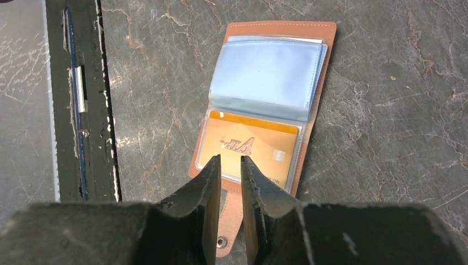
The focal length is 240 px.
### With x increasing rightward, is the step dx from the image centre to the brown wallet positive?
yes

### To push the brown wallet aside, should the gripper travel along the right or left part of the frame?
right

